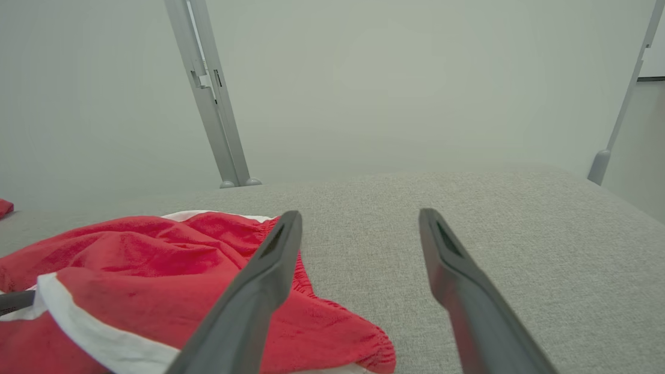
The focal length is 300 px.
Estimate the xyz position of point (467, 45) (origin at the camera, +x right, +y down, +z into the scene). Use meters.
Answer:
(0.290, -0.305, 0.627)

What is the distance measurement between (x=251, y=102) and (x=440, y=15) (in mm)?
442

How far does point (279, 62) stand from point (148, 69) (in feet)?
0.923

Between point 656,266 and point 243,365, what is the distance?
1.160 ft

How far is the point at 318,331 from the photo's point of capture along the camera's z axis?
0.147 meters

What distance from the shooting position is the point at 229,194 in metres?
0.430

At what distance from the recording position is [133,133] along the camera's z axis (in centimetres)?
71.8

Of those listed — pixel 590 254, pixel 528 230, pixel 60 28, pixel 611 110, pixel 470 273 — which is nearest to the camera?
pixel 470 273

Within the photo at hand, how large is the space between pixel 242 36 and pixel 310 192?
412 mm

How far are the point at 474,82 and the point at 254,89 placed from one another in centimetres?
49.5

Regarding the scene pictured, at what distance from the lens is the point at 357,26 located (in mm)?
613

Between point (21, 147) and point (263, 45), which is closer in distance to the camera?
point (263, 45)

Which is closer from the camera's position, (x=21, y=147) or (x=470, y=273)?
(x=470, y=273)

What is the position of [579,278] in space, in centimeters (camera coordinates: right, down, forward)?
(20.7, 7.7, 23.2)

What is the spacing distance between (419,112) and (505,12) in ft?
0.857

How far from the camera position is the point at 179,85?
2.193ft

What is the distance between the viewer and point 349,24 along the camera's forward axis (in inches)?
24.06

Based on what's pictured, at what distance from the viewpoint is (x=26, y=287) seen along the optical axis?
247 mm

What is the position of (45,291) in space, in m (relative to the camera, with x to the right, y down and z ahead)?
(-0.184, 0.067, 0.190)

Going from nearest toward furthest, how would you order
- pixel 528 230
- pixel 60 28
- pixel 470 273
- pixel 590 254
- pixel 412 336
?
pixel 470 273 < pixel 412 336 < pixel 590 254 < pixel 528 230 < pixel 60 28

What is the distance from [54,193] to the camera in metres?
0.791

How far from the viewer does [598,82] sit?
65.6cm

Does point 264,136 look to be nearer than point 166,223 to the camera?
No
